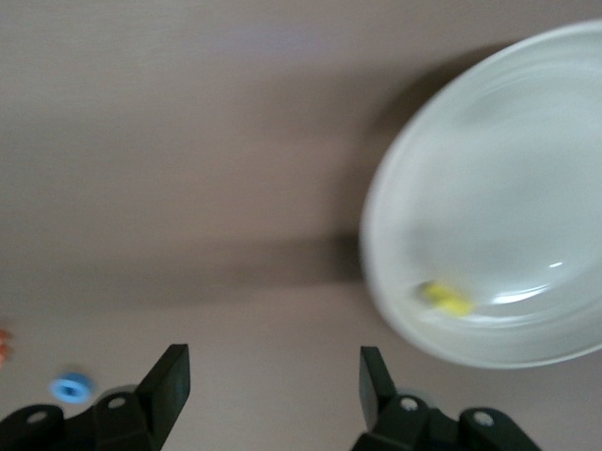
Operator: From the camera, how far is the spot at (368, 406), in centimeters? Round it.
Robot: 13
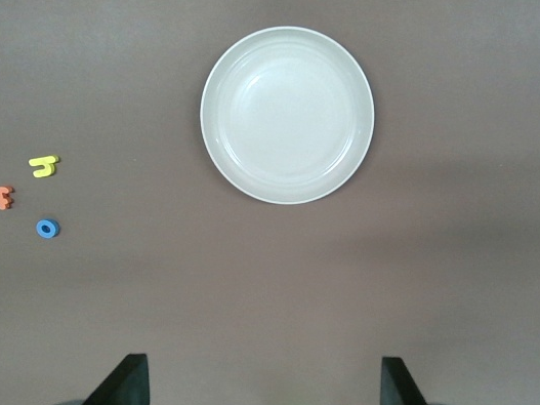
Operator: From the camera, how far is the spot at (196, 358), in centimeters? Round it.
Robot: 58
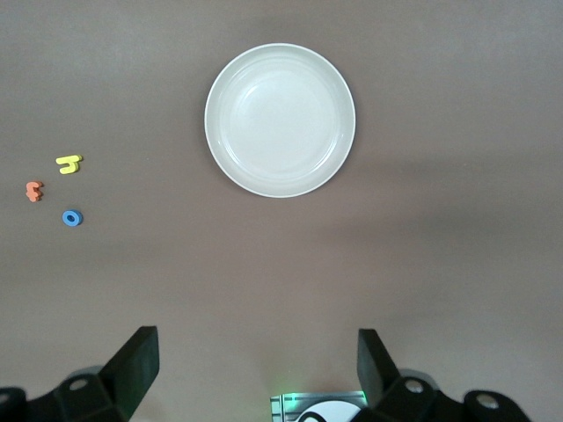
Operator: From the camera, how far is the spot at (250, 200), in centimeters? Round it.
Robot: 51
